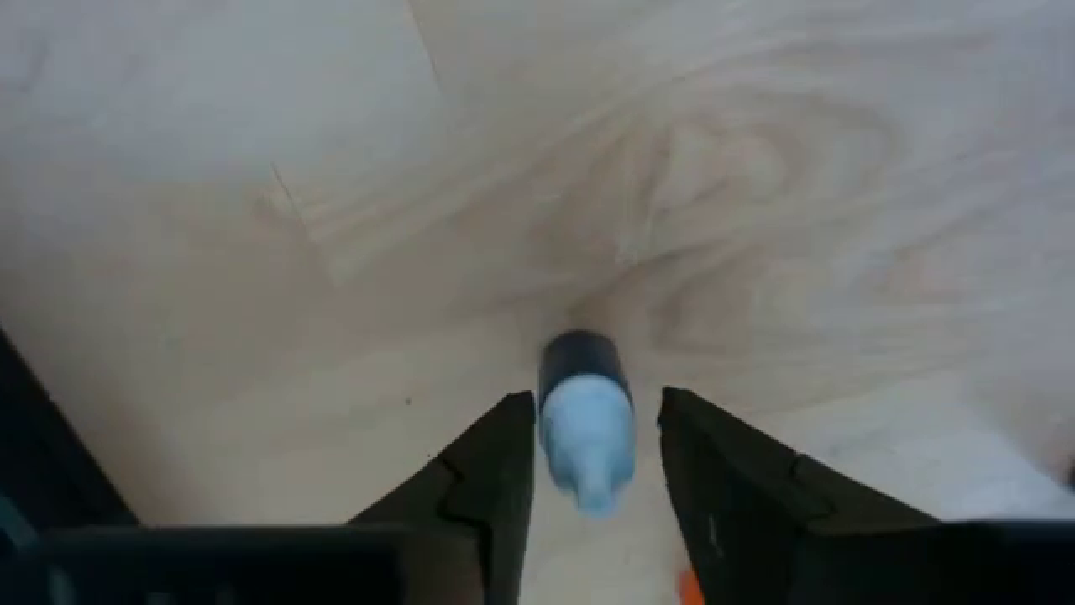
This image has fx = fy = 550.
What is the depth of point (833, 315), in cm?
11.9
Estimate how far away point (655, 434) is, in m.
0.130
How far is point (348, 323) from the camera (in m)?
0.120
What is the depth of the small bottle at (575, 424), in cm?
9.0
